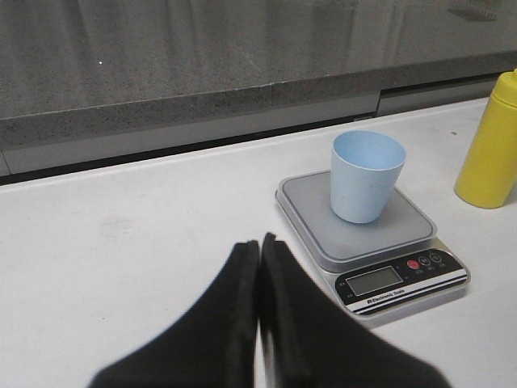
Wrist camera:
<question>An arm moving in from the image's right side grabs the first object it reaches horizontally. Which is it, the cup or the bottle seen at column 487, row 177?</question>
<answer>The bottle.</answer>
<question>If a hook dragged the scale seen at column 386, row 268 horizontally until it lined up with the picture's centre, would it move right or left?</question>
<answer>Left.</answer>
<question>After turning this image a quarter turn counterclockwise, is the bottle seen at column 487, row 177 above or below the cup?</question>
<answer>Above.</answer>
